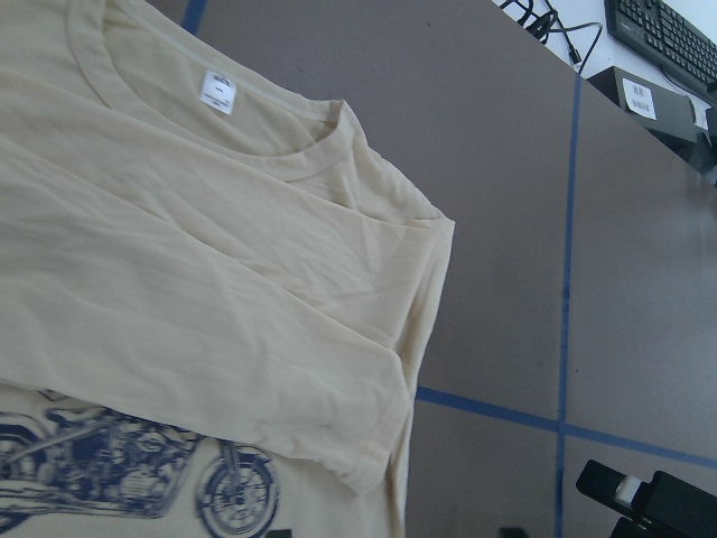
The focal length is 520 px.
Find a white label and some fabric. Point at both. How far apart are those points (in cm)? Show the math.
White label: pixel (217, 89), depth ≈ 34.3 cm
Fabric: pixel (217, 275), depth ≈ 32.0 cm
Difference across the image ≈ 12.2 cm
Depth difference = 34.3 − 32.0 = 2.3 cm
Straight-line distance = √(difference across the image² + depth difference²) = √(12.2² + 2.3²) = 12.4 cm
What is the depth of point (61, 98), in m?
0.286
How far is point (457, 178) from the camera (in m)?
0.464
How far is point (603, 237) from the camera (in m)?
0.583
